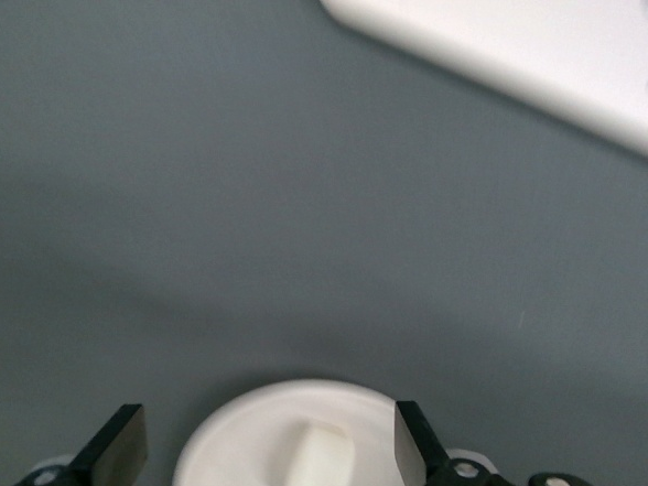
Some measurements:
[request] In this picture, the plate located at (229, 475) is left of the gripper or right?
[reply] Left
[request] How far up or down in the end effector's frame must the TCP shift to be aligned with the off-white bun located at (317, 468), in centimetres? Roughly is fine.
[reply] Down by 10 centimetres
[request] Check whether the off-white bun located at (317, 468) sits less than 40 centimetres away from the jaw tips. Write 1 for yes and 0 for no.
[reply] 1
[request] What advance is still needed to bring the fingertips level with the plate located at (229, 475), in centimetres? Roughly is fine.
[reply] Approx. 14 centimetres
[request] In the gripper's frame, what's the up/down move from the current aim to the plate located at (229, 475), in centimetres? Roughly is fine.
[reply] Down by 10 centimetres
